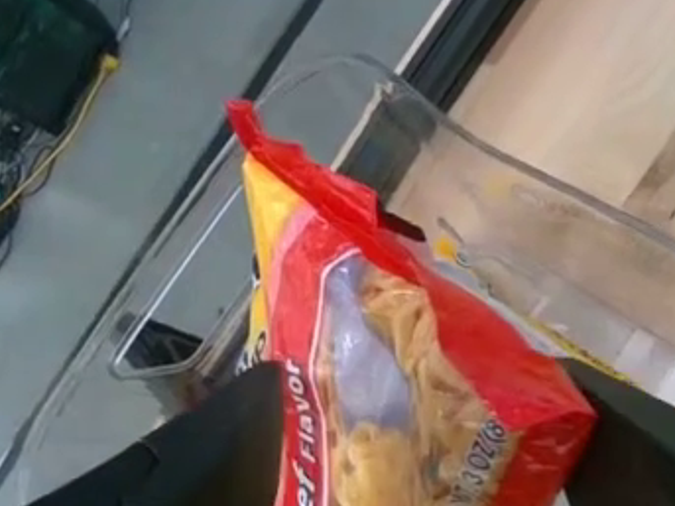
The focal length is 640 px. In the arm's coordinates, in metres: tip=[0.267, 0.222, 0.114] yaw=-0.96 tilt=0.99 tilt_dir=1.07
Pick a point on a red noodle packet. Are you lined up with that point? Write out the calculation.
Red noodle packet: pixel (410, 402)
Where the gripper would land if it went straight down: (424, 383)
Gap right in the picture ~ 0.006 m, ignoring height (the point only appears left of the landing spot because of the viewpoint)
Gap up in the picture ~ -0.009 m
Picture right, in the arm's axes = (cos(yaw), sin(yaw)) = (cos(-0.96), sin(-0.96)) = (0.574, -0.819)
Picture up, in the arm's axes = (-sin(yaw), cos(yaw)) = (0.819, 0.574)
Move = gap right * picture right + gap up * picture up = 0.006 * (0.574, -0.819) + (-0.009) * (0.819, 0.574) = (-0.004, -0.010) m
New position = tip + move = (0.267, 0.222) + (-0.004, -0.010) = (0.263, 0.212) m
Distance to move = sqrt((-0.004)**2 + (-0.010)**2) = 0.011 m
Lined up (within 0.02 m)? 0.011 < 0.02, so yes
